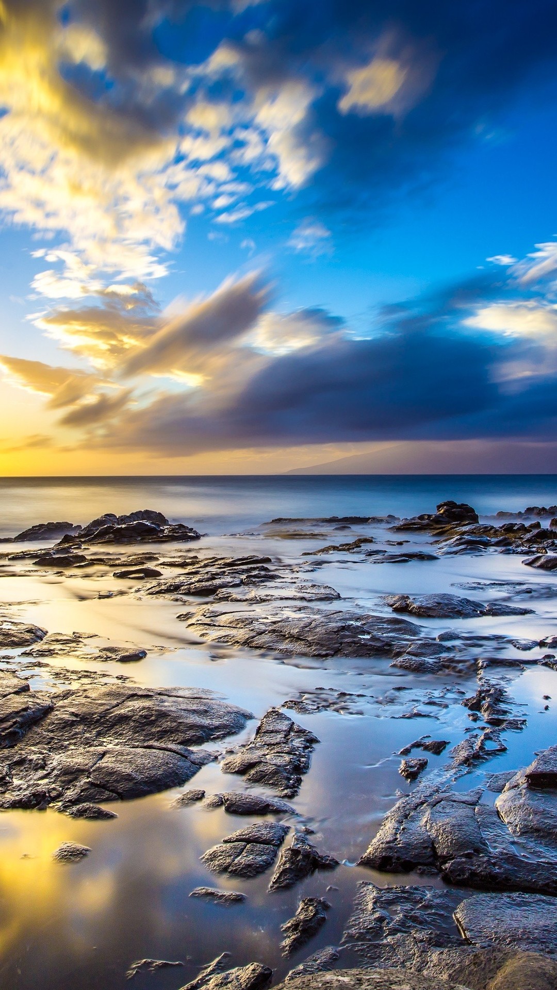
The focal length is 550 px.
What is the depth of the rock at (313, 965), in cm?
260.7
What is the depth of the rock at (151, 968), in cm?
264.1
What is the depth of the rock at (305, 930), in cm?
285.5
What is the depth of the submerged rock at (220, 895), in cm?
306.8
